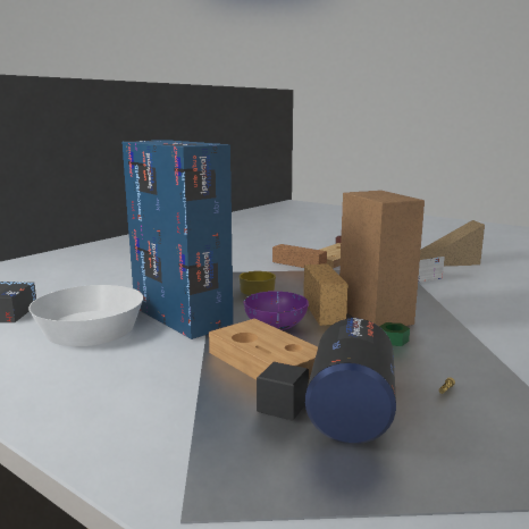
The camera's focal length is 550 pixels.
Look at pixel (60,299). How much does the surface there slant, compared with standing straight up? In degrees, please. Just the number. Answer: 21
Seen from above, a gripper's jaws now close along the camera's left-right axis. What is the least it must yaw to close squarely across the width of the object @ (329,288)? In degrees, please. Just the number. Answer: 9
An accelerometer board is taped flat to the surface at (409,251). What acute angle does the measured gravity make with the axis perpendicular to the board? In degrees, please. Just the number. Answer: 90
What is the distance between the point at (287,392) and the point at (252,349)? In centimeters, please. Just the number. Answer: 10
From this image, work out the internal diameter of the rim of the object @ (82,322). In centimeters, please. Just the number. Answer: 14
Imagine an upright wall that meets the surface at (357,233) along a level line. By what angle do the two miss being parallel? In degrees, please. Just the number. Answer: 0
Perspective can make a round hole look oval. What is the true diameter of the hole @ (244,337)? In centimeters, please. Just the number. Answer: 3
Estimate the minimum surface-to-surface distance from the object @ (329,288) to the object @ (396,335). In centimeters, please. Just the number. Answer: 6
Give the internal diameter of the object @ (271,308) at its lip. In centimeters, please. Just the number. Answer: 8
